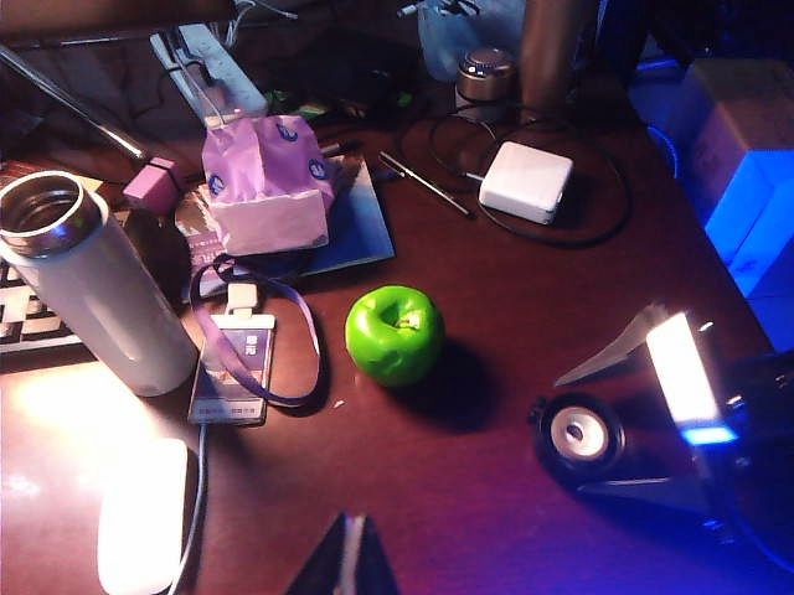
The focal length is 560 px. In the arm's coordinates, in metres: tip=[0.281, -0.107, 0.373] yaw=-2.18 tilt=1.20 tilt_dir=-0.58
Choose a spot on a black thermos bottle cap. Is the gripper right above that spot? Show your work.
Black thermos bottle cap: at (579, 434)
Spot straight below the gripper: below the picture
Error right in the picture ≈ 0.111 m
Error up in the picture ≈ 0.158 m
Picture right, in the arm's axes = (cos(yaw), sin(yaw)) = (cos(-2.18), sin(-2.18)) = (-0.572, -0.820)
Picture up, in the arm's axes = (-sin(yaw), cos(yaw)) = (0.820, -0.572)
Move = error right × picture right + error up × picture up = 0.111 × (-0.572, -0.820) + 0.158 × (0.820, -0.572) = (0.066, -0.181) m
New position = tip + move = (0.281, -0.107) + (0.066, -0.181) = (0.347, -0.288) m
Distance to move = √(0.066² + (-0.181)²) = 0.193 m
Lined up (within 0.02 m)? 0.193 ≥ 0.02, so no
